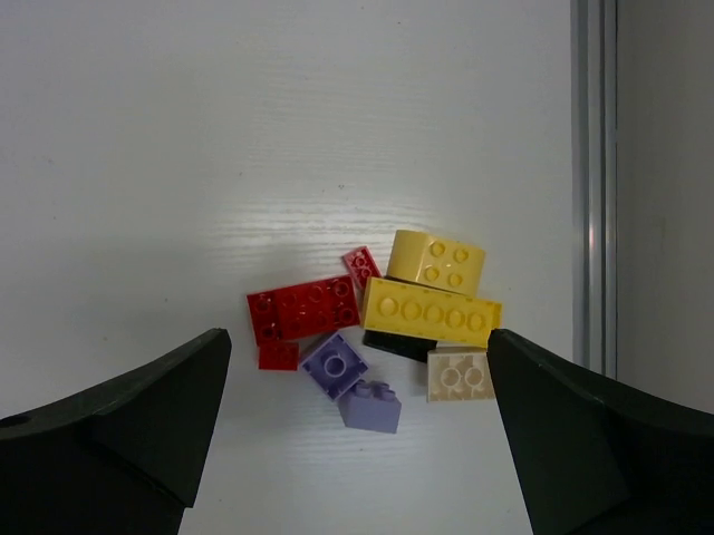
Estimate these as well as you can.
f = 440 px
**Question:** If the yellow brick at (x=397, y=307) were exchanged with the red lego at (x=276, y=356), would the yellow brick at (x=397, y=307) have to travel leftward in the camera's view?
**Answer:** yes

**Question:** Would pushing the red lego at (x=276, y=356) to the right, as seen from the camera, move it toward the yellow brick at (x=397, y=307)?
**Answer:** yes

